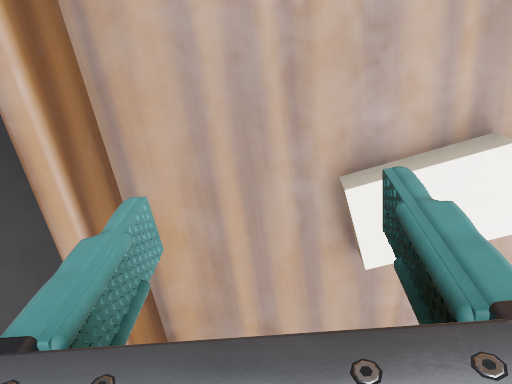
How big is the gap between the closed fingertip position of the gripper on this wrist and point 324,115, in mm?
170

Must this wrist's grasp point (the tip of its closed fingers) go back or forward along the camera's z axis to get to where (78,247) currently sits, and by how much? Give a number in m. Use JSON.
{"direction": "back", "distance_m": 0.032}

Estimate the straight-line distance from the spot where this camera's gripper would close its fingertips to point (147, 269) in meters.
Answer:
0.052

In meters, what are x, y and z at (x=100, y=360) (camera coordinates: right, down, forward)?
(-0.028, 0.030, 0.066)

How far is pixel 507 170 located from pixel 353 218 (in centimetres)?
12.0

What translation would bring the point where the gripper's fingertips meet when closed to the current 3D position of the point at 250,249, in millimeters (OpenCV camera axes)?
(-9, 47, 200)

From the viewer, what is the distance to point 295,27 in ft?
0.899

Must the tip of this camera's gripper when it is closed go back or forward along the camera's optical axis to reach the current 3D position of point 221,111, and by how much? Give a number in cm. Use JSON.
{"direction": "forward", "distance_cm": 14.8}

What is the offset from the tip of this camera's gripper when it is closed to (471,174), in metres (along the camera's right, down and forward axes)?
(0.162, -0.022, 0.129)

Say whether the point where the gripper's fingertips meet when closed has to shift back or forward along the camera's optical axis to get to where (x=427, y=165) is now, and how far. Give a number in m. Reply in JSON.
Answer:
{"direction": "forward", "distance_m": 0.130}

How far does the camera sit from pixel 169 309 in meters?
0.387

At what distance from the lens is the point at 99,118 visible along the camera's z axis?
1.011 ft

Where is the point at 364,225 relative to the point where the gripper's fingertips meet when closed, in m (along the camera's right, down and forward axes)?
(0.086, 0.019, 0.150)

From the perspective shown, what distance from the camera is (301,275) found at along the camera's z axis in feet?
1.188

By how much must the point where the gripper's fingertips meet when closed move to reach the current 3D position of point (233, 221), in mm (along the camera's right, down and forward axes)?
(-25, 19, 188)

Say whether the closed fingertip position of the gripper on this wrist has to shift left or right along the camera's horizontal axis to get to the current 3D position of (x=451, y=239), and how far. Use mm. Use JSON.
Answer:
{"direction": "right", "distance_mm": 47}

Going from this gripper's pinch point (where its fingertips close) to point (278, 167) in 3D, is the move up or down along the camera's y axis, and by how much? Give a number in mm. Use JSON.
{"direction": "up", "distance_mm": 30}

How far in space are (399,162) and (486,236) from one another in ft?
0.308

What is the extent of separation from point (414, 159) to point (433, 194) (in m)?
0.032

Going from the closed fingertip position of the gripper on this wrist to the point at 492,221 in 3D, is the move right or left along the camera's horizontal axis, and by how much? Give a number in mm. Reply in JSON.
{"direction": "right", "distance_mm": 188}
